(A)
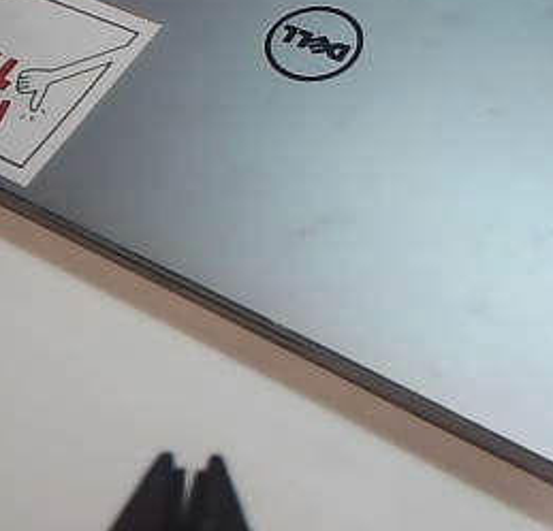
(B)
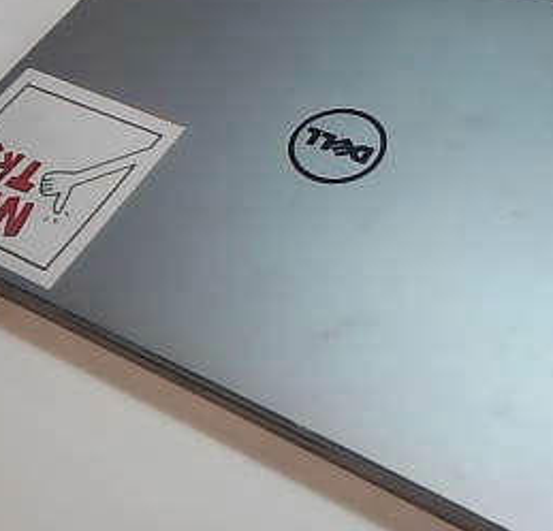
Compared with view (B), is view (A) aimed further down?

yes

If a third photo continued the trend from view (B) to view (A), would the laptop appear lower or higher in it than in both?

higher

